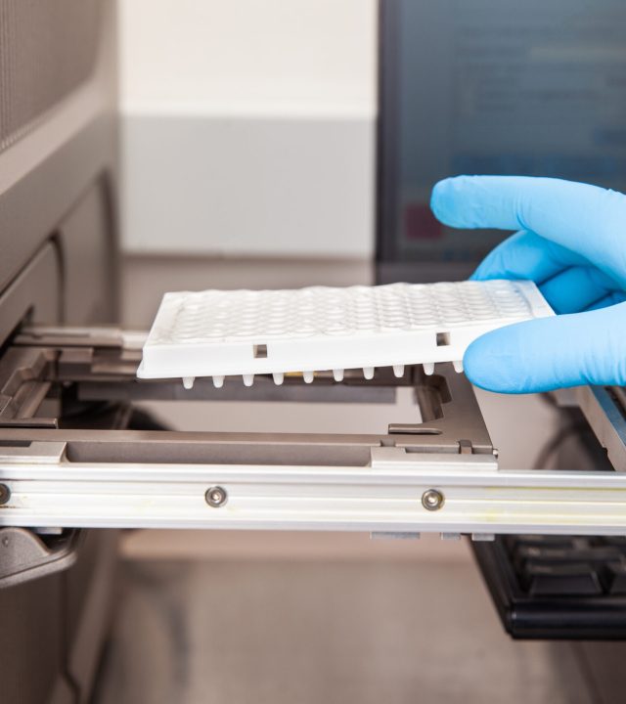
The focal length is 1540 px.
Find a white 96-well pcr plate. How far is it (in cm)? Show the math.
Pixel: (328, 330)
Edges: (146, 344), (551, 309)
Apparent size = √((551 − 146)² + (344 − 309)²) = 407 px
Real size ≈ 12.2 cm
Depth = focal length × real size ÷ apparent size = 1540 × 12.2 ÷ 407 = 46.2 cm
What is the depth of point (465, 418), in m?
0.469
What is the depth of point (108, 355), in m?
0.543
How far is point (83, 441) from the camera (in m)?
0.442
